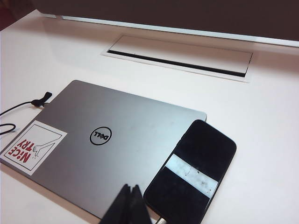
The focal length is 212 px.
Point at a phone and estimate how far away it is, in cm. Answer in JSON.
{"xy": [194, 170], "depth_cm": 30.8}
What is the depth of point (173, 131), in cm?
36.5
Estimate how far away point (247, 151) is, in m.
0.34
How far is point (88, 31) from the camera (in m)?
0.71
